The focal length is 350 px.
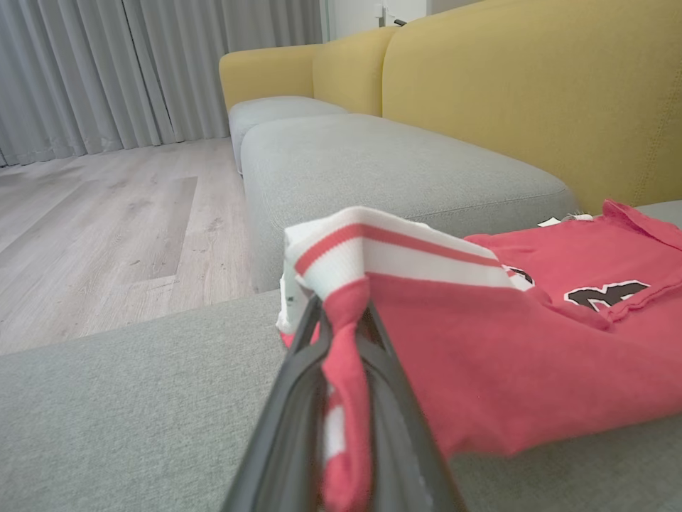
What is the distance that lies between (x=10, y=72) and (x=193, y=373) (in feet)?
12.348

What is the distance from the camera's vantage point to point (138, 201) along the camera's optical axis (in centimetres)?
172.1

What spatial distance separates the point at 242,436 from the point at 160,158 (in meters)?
2.829

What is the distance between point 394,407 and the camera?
0.216 ft

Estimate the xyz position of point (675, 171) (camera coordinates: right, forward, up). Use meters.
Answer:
(0.545, 0.551, 0.138)

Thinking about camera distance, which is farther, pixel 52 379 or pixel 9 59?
pixel 9 59

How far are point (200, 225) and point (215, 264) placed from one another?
14.06 inches

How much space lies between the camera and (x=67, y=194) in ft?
6.358

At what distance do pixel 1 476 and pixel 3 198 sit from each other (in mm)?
2613

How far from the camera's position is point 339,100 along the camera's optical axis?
75.72 inches

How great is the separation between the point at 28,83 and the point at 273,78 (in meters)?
2.003

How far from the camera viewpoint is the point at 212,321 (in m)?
0.272

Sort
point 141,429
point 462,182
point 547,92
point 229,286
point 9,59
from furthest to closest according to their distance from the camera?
1. point 9,59
2. point 229,286
3. point 547,92
4. point 462,182
5. point 141,429

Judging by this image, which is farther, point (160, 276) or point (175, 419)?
point (160, 276)

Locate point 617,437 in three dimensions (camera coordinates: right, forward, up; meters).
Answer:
(0.127, 0.151, -0.083)

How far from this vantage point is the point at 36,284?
3.514 feet

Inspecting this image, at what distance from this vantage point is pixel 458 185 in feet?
1.900

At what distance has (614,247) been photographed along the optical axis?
30.8 centimetres

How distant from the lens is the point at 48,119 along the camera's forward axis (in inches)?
110.30

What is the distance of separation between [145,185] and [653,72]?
215.5 centimetres

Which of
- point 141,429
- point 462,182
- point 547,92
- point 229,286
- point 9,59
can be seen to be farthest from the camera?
point 9,59

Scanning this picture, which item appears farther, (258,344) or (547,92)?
(547,92)

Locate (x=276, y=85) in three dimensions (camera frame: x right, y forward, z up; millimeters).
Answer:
(-460, 2517, 1218)
